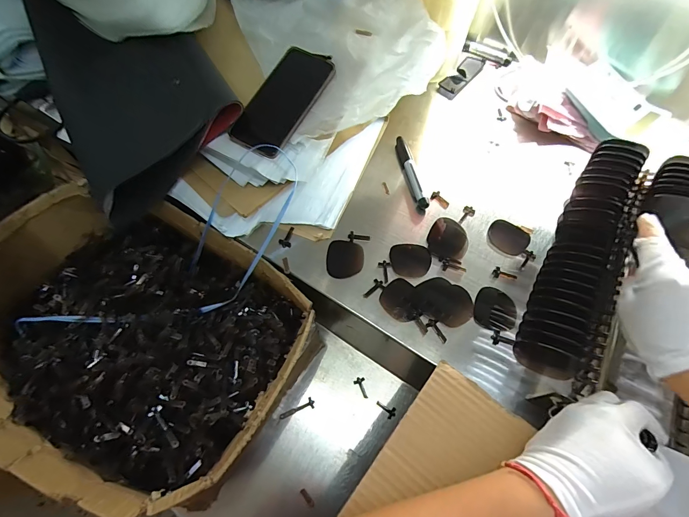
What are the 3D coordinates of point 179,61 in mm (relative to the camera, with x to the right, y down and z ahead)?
(-223, -266, 465)

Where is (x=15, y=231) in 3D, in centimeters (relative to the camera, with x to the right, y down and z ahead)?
(-46.9, -3.8, 49.0)

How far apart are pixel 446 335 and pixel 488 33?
63.8 cm

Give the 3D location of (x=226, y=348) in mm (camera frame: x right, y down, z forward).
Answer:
(-149, 114, 434)

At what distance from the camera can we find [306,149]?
46.9 centimetres

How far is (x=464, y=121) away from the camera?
1.936 feet

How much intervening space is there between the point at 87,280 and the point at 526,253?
60.6 cm

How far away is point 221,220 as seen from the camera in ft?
1.50

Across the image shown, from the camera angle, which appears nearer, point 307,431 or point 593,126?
point 307,431

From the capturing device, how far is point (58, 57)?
557mm

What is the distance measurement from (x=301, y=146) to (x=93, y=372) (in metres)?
0.38

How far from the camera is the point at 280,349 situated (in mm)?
438

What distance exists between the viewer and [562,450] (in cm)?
25.9

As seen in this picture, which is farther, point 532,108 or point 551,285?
point 532,108

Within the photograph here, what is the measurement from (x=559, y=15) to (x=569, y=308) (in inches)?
24.18

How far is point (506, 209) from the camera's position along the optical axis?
0.49 meters

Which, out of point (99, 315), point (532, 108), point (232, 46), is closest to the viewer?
point (99, 315)

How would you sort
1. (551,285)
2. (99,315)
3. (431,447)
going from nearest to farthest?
1. (431,447)
2. (551,285)
3. (99,315)

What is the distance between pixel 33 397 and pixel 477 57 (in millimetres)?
862

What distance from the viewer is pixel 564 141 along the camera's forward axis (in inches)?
22.34

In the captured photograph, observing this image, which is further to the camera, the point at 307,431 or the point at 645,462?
the point at 307,431

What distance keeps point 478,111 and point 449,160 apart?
0.14 meters

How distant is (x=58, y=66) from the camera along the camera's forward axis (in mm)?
550
